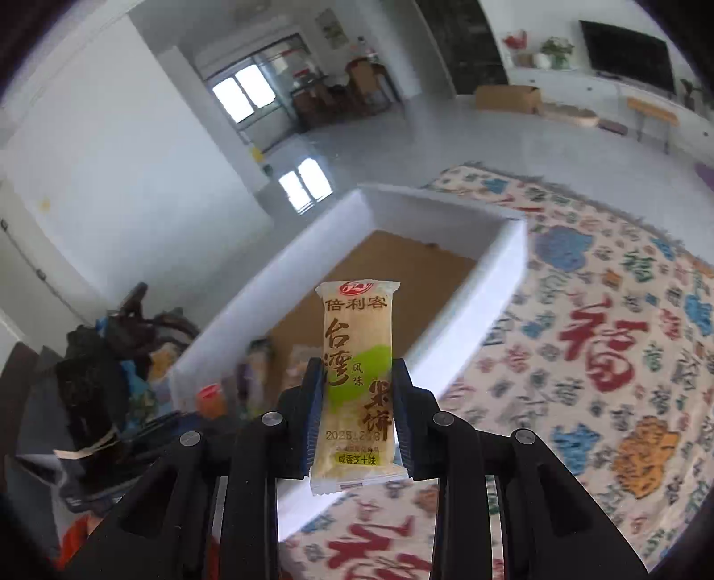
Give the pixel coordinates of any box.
column 491, row 286
